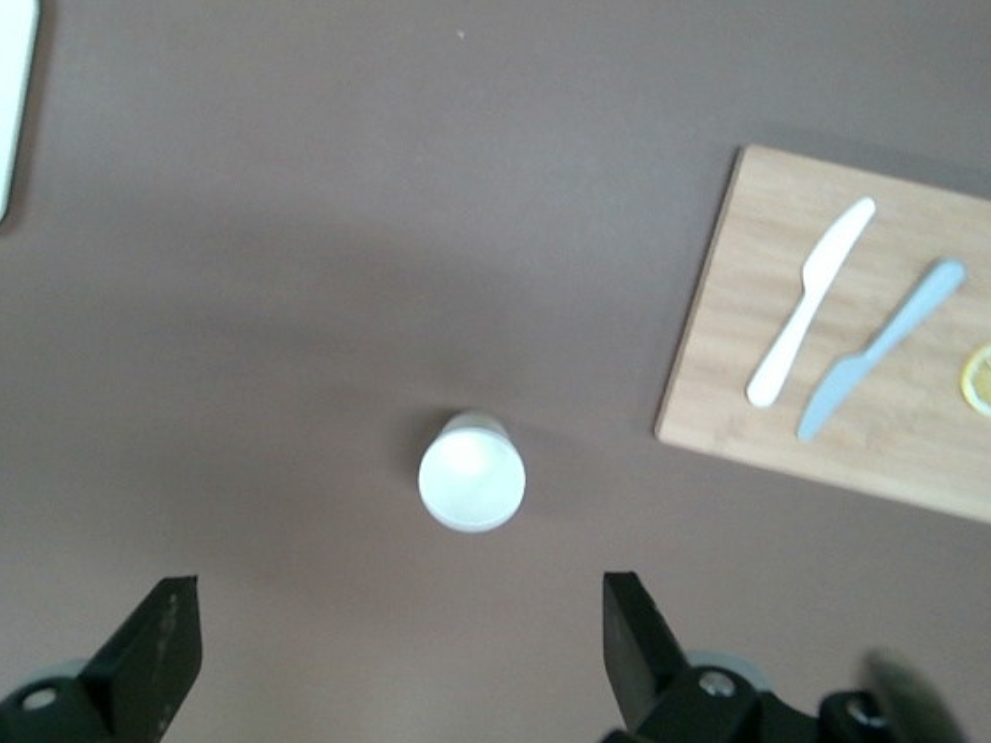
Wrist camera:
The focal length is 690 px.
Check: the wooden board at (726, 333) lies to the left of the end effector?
No
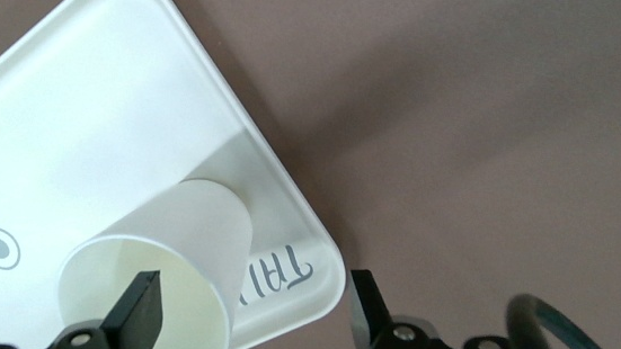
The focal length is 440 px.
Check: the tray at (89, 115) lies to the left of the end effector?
Yes
